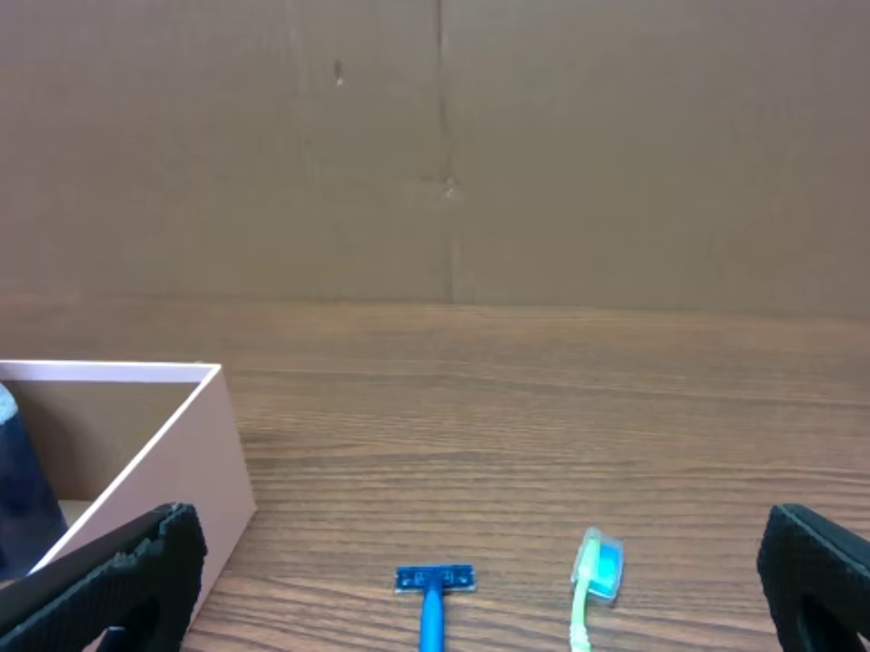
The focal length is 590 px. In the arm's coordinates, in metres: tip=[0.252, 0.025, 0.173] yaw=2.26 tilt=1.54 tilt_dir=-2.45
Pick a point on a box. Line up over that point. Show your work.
Box: pixel (129, 419)
Spot straight below the gripper: below the picture
Gap right in the picture: about -0.201 m
Gap up in the picture: about 0.209 m
Picture right, in the arm's axes = (cos(yaw), sin(yaw)) = (cos(2.26), sin(2.26)) = (-0.636, 0.772)
Picture up, in the arm's axes = (-sin(yaw), cos(yaw)) = (-0.772, -0.636)
Move = gap right * picture right + gap up * picture up = -0.201 * (-0.636, 0.772) + 0.209 * (-0.772, -0.636) = (-0.034, -0.288) m
New position = tip + move = (0.252, 0.025) + (-0.034, -0.288) = (0.218, -0.263) m
Distance to move = sqrt((-0.034)^2 + (-0.288)^2) = 0.290 m
Lined up before the move (within 0.02 m)? 0.290 >= 0.02, so no
